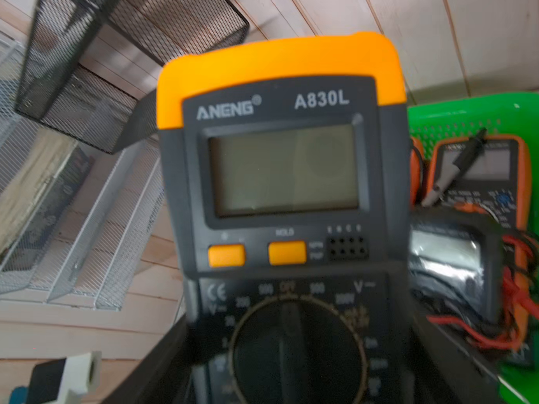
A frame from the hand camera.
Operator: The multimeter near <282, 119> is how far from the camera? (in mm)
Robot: 68 millimeters
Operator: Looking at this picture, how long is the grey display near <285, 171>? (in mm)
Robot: 38 millimeters
